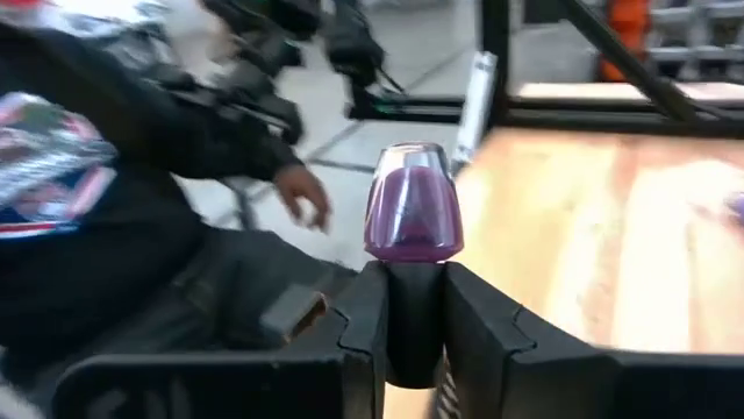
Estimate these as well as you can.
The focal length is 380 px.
The purple nail polish bottle: how wide in inches? A rough figure will do. Reply in plain English.
The width of the purple nail polish bottle is 1 in.
What's the camera's distance to the purple nail polish bottle in inches? A rough figure will do. Reply in plain English.
The distance between the lens and the purple nail polish bottle is 4 in.
